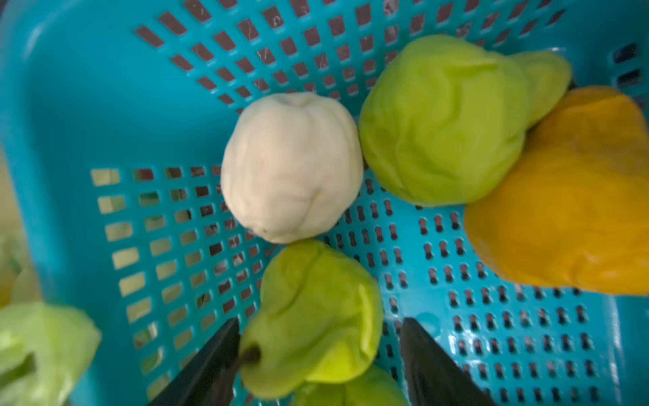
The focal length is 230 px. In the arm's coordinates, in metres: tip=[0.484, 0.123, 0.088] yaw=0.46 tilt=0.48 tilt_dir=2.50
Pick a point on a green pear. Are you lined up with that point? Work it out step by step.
Green pear: pixel (312, 302)
Where the gripper would land: (320, 330)
Offset right in the image ≈ -0.005 m
Offset up in the image ≈ 0.009 m
Image right, in the arm's axes = (cos(yaw), sin(yaw)) = (cos(0.46), sin(0.46)) = (0.896, 0.444)
Image up, in the arm's axes = (-sin(yaw), cos(yaw)) = (-0.444, 0.896)
Move = offset right · image right + offset up · image up = -0.005 · (0.896, 0.444) + 0.009 · (-0.444, 0.896) = (-0.008, 0.006) m
New position = tip + move = (0.484, 0.123) + (-0.008, 0.006) = (0.476, 0.129) m
Distance to move = √((-0.008)² + 0.006²) = 0.010 m
Lined up (within 0.02 m)? 0.010 < 0.02, so yes
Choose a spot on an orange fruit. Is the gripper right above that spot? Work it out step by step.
Orange fruit: pixel (569, 196)
Where the gripper would land: (320, 330)
Offset right in the image ≈ 0.085 m
Offset up in the image ≈ 0.053 m
Image right, in the arm's axes = (cos(yaw), sin(yaw)) = (cos(0.46), sin(0.46)) = (0.896, 0.444)
Image up, in the arm's axes = (-sin(yaw), cos(yaw)) = (-0.444, 0.896)
Move = offset right · image right + offset up · image up = 0.085 · (0.896, 0.444) + 0.053 · (-0.444, 0.896) = (0.053, 0.085) m
New position = tip + move = (0.484, 0.123) + (0.053, 0.085) = (0.537, 0.208) m
Distance to move = √(0.053² + 0.085²) = 0.100 m
Lined up (within 0.02 m)? 0.100 ≥ 0.02, so no
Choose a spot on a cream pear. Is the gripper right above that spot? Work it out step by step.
Cream pear: pixel (291, 168)
Where the gripper would land: (320, 330)
Offset right in the image ≈ -0.011 m
Offset up in the image ≈ 0.062 m
Image right, in the arm's axes = (cos(yaw), sin(yaw)) = (cos(0.46), sin(0.46)) = (0.896, 0.444)
Image up, in the arm's axes = (-sin(yaw), cos(yaw)) = (-0.444, 0.896)
Move = offset right · image right + offset up · image up = -0.011 · (0.896, 0.444) + 0.062 · (-0.444, 0.896) = (-0.037, 0.051) m
New position = tip + move = (0.484, 0.123) + (-0.037, 0.051) = (0.447, 0.174) m
Distance to move = √((-0.037)² + 0.051²) = 0.063 m
Lined up (within 0.02 m)? 0.063 ≥ 0.02, so no
